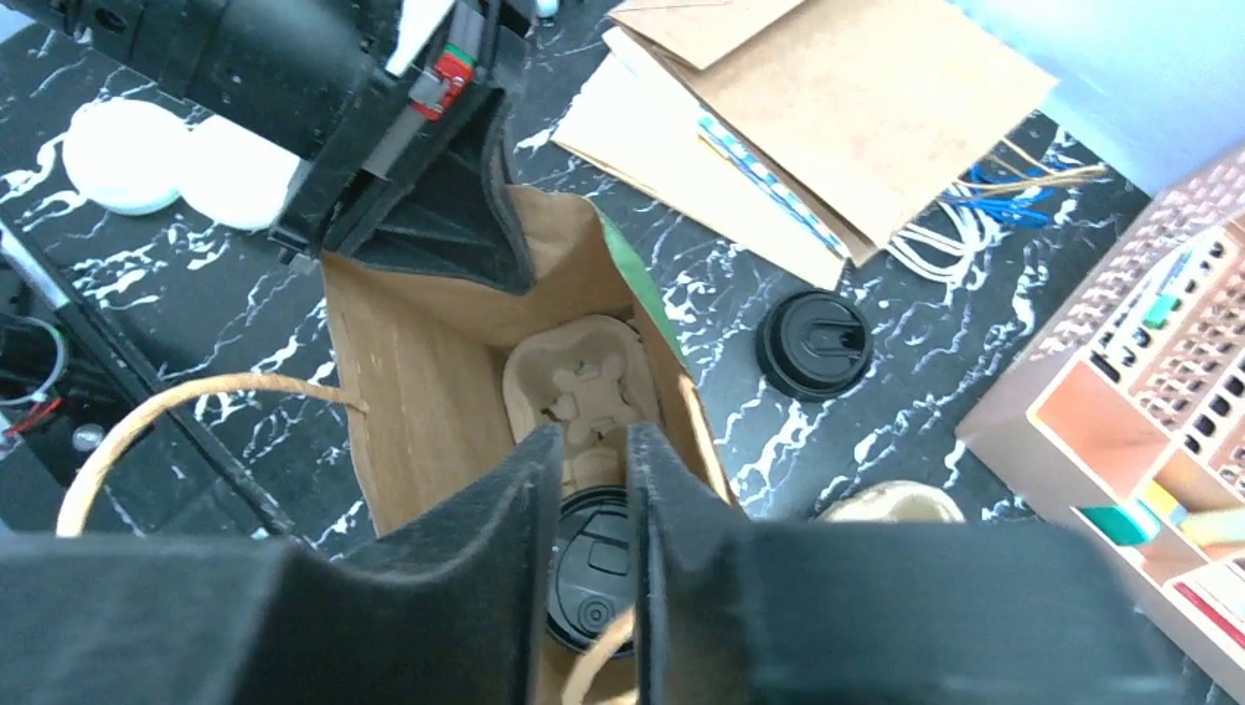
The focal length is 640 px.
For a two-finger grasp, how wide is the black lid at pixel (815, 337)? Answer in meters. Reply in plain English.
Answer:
From the image, the width of the black lid at pixel (815, 337) is estimated at 0.087 m.
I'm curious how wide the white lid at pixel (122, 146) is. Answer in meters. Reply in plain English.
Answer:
The white lid at pixel (122, 146) is approximately 0.085 m in width.
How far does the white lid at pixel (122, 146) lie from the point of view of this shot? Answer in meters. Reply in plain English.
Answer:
The photo places the white lid at pixel (122, 146) at a depth of 0.490 m.
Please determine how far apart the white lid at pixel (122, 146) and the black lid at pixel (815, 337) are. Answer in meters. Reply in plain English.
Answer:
Going straight from the white lid at pixel (122, 146) to the black lid at pixel (815, 337) covers 0.558 m.
